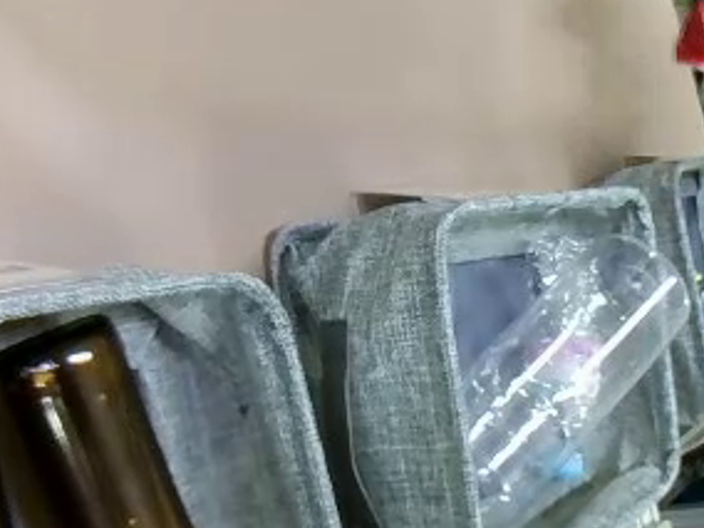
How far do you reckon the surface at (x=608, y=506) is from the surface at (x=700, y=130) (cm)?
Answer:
about 58.0 cm
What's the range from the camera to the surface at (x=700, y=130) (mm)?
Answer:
about 1002 mm
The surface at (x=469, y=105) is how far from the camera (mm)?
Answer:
about 664 mm
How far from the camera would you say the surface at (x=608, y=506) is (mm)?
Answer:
about 586 mm
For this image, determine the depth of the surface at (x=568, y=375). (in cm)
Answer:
about 64.8 cm
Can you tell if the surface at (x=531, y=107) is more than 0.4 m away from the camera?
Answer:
yes
